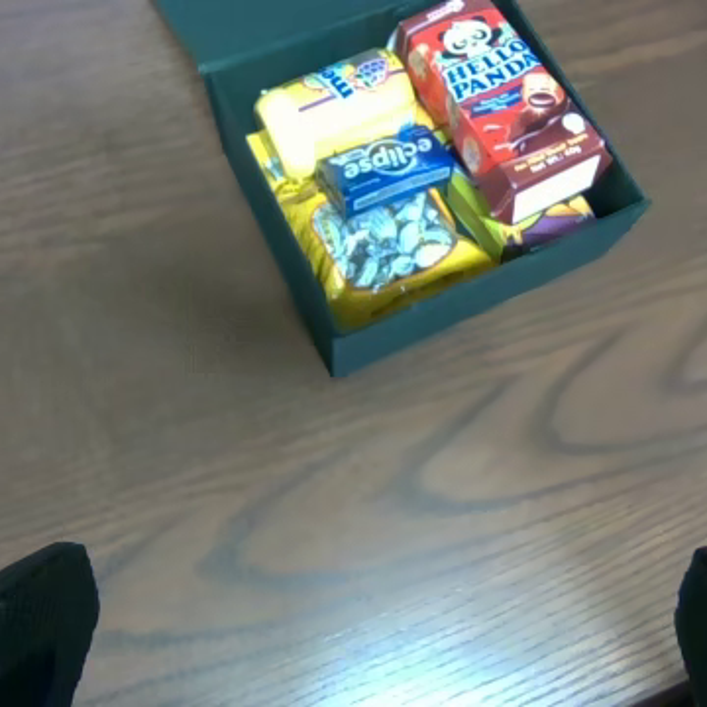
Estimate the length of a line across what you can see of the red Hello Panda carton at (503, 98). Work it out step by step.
Real size ≈ 6.3 cm
Endpoints: (450, 132), (547, 72)
Size in pixels = √((547 − 450)² + (132 − 72)²) = 114 px
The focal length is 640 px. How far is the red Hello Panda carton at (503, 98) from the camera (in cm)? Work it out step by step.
Depth = focal length × real size / size in pixels = 640 × 6.3 / 114 = 35.4 cm
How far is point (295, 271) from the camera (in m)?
0.369
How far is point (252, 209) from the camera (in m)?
0.424
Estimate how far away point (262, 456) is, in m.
0.386
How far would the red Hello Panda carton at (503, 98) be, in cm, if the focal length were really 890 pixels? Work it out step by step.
Depth = focal length × real size / size in pixels = 890 × 6.3 / 114 = 49.2 cm
